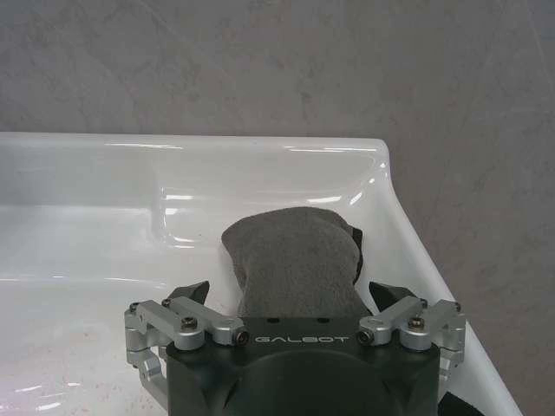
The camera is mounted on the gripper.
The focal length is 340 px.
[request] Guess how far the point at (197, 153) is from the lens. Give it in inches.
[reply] Around 12.3 in.
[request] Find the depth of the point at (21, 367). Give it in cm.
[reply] I'd estimate 24.3 cm.
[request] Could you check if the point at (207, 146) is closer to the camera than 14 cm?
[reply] nope
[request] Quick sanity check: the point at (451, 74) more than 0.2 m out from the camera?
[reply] yep
